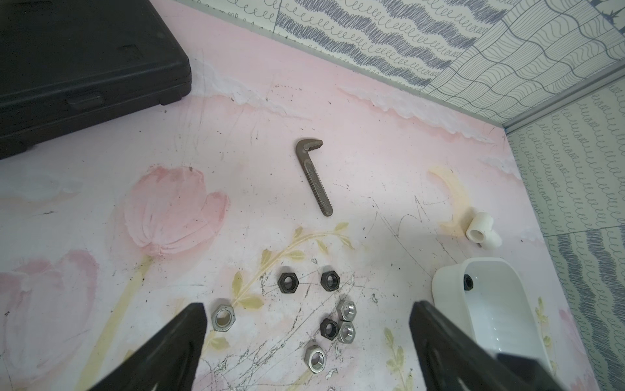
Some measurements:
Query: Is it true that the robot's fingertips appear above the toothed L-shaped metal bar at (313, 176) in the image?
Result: Nope.
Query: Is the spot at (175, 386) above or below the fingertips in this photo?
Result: Below.
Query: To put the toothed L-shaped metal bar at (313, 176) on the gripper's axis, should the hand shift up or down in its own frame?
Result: down
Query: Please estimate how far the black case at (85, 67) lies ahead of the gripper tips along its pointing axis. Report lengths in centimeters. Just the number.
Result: 21.4
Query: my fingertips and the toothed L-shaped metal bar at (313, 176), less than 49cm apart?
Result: Yep.
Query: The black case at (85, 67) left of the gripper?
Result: Yep.
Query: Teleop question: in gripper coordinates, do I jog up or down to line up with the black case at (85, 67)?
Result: up
